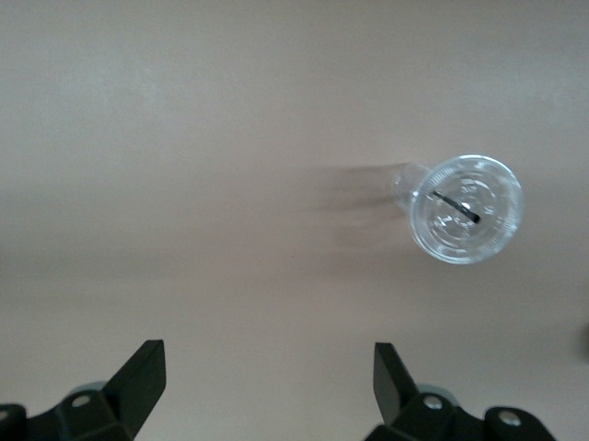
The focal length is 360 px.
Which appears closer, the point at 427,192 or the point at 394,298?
the point at 427,192

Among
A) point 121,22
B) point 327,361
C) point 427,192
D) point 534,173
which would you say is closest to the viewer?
point 427,192

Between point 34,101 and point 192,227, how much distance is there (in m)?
0.237

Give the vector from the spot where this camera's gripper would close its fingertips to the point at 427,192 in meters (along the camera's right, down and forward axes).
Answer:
(0.124, -0.085, 0.145)

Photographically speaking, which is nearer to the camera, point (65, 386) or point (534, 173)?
point (534, 173)

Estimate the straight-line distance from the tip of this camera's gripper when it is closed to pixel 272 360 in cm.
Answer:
37.2

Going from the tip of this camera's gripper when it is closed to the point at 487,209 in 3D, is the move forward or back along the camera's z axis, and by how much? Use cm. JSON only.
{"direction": "forward", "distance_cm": 15.1}

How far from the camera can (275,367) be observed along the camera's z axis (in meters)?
0.511

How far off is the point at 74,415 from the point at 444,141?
0.440m

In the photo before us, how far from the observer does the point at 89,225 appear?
0.458 meters

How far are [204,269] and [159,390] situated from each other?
1.107 ft

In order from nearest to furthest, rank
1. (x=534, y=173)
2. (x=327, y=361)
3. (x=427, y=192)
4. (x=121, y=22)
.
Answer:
(x=427, y=192), (x=121, y=22), (x=534, y=173), (x=327, y=361)

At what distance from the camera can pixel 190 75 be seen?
41.4 centimetres

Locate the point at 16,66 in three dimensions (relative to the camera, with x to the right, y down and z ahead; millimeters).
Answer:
(-326, -181, 410)

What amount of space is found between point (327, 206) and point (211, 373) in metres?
0.296

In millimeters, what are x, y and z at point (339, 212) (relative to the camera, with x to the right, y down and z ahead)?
(54, -12, 455)

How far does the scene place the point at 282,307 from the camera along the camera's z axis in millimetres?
487

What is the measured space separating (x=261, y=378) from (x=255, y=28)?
463 mm

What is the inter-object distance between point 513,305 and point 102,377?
59.4 centimetres

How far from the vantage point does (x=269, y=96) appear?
419mm

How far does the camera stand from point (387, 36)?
404mm

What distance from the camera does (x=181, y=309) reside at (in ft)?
1.598

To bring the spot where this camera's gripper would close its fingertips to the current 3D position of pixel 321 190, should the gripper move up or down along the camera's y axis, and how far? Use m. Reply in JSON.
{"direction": "up", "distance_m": 0.099}

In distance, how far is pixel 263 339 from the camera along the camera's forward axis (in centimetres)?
49.9

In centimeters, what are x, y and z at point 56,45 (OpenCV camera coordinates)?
(-27.6, -20.3, 40.5)

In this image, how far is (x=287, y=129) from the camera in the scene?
42.9cm

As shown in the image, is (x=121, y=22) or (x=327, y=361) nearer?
(x=121, y=22)
